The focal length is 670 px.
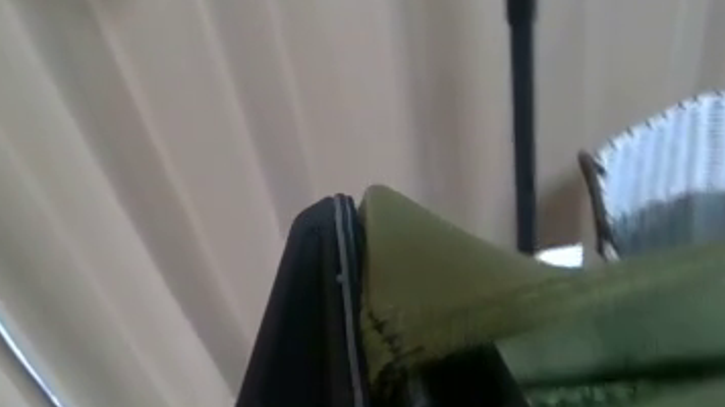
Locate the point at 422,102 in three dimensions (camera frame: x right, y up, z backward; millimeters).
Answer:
(77, 136, -935)

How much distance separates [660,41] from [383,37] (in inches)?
21.65

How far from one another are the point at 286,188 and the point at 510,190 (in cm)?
40.6

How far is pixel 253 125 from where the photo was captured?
0.819m

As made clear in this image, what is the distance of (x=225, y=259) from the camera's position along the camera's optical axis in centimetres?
93.2

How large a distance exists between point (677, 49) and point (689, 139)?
282mm

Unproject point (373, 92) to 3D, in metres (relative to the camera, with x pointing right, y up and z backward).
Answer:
(0.010, 0.144, -0.891)

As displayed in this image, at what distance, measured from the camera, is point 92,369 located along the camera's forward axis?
89.0 centimetres

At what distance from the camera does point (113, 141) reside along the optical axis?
0.750m

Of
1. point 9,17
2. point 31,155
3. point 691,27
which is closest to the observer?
point 9,17

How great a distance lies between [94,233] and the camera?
31.32 inches

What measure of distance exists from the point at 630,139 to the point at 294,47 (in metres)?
0.449

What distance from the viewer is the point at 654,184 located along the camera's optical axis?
3.229 ft

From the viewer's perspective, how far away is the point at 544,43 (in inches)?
39.90

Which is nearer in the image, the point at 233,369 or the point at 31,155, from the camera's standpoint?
the point at 31,155

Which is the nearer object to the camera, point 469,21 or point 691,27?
point 469,21

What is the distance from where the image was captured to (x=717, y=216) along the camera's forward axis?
104.9 centimetres

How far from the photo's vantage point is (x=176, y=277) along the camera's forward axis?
0.881 m

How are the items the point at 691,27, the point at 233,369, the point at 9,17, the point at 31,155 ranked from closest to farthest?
1. the point at 9,17
2. the point at 31,155
3. the point at 233,369
4. the point at 691,27

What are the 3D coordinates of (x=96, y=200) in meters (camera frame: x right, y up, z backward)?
(-0.315, 0.004, -0.768)

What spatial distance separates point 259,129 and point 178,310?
0.279 metres

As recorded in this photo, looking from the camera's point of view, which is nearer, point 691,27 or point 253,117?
point 253,117

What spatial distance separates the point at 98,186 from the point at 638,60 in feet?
2.854
